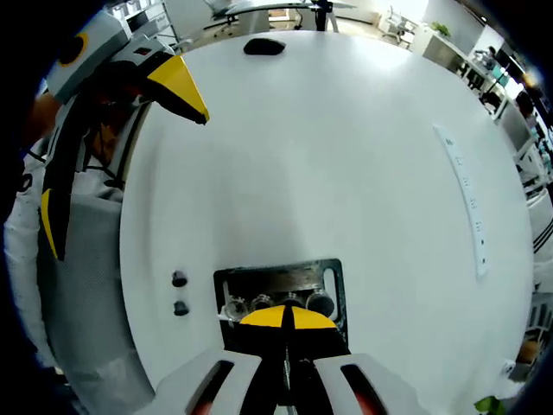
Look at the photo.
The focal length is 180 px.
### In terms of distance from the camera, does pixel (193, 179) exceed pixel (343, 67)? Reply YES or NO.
NO.

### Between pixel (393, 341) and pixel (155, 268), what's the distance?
About 31.6 centimeters.

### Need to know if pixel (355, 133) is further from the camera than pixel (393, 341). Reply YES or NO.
YES.

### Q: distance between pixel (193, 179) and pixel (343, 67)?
About 35.8 centimeters.

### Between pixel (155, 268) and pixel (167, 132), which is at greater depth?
Pixel (167, 132).

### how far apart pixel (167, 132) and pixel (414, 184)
About 39.1 centimeters.

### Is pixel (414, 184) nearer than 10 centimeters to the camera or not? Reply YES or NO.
NO.

